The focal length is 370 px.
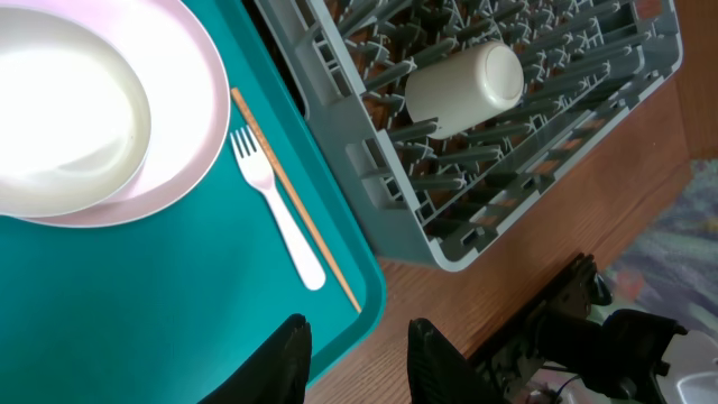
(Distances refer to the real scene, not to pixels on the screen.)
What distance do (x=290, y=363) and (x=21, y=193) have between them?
0.268m

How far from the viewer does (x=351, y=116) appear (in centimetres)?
27.1

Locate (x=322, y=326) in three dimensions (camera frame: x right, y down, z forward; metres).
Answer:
(-0.036, 0.119, 0.352)

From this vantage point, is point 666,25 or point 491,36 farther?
point 666,25

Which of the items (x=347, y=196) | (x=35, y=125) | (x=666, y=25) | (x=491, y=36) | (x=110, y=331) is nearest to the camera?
(x=35, y=125)

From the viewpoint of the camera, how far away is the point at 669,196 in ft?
2.249

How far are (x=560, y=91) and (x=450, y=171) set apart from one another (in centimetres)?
18.7

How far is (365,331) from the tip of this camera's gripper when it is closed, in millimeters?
281

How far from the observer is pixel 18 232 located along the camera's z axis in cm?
24.5

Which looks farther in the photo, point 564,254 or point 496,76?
point 564,254

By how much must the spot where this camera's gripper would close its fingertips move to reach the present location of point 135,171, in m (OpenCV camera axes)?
(-0.159, -0.056, 0.163)

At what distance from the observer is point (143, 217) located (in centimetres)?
26.0

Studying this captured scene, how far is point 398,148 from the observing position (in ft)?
1.244

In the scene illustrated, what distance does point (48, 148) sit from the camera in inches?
9.72

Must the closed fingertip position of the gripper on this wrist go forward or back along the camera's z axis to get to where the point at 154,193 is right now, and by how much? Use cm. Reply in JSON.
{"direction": "forward", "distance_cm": 17.8}

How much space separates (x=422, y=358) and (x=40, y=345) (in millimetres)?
300

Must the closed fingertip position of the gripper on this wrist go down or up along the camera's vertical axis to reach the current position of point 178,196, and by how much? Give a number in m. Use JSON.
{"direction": "up", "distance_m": 0.038}

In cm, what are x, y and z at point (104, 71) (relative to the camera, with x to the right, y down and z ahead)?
(-18.5, -9.5, 26.2)

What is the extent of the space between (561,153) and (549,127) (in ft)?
0.292

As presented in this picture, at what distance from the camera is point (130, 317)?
0.907 feet

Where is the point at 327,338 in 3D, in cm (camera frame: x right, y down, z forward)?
(-3.2, 13.2, 35.4)

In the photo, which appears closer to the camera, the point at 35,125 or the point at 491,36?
the point at 35,125

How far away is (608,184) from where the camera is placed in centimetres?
58.3

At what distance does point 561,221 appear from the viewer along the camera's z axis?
1.729 feet

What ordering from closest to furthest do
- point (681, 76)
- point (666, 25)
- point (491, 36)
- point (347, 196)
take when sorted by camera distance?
point (347, 196) → point (491, 36) → point (666, 25) → point (681, 76)

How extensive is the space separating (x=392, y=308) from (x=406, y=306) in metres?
0.019

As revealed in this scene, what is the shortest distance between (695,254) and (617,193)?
38.6 cm
